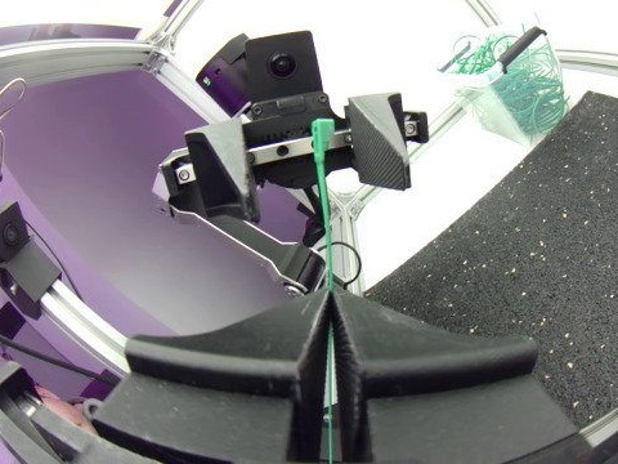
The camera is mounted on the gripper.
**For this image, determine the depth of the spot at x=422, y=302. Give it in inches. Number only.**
15.7

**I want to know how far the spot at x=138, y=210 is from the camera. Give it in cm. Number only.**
158.7

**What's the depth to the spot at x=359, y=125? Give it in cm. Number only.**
14.0

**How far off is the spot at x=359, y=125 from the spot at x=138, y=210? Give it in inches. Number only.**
71.2

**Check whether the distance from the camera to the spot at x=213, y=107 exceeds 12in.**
yes

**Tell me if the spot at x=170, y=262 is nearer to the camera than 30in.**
no

